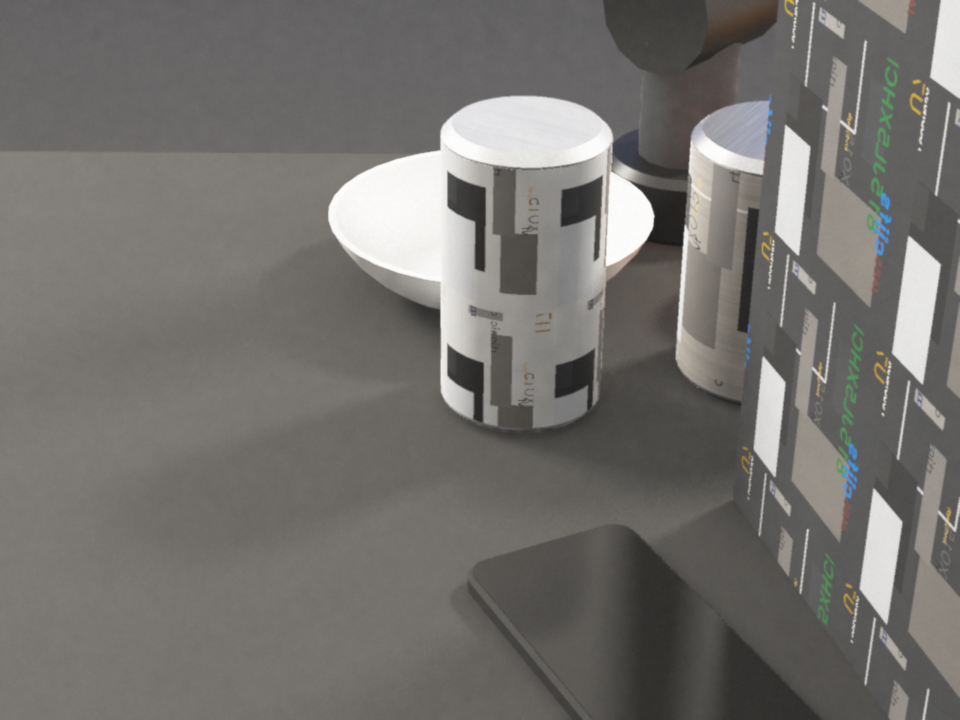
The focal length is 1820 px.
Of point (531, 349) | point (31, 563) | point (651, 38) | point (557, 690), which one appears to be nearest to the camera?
point (557, 690)

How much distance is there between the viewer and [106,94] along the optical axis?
115.07 inches

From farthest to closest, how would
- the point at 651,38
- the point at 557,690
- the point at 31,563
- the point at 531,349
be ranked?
the point at 651,38 > the point at 531,349 > the point at 31,563 > the point at 557,690

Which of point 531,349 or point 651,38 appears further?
point 651,38

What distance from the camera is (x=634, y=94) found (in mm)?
2944

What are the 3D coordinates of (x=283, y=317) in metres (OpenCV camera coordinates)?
(-0.088, -0.019, 0.819)

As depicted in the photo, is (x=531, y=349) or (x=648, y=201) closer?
(x=531, y=349)

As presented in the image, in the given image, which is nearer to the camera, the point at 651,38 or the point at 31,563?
the point at 31,563

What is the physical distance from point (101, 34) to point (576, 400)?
2604 millimetres

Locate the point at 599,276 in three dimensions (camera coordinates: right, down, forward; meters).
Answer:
(0.047, -0.033, 0.716)

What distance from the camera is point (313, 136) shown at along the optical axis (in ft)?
9.11

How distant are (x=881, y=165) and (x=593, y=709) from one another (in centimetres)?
19.1

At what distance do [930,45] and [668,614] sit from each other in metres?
0.22

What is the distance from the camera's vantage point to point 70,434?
2.397ft

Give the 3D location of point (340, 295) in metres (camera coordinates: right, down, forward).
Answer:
(-0.064, -0.030, 0.838)

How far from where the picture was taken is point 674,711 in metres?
0.57

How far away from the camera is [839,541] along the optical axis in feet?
1.98

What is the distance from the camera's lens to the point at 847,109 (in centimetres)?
55.9

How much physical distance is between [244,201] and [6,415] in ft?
0.74

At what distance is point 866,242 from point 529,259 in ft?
0.55

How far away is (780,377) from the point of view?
24.99 inches

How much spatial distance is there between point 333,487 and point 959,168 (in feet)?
0.96

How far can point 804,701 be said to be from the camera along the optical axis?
22.82 inches
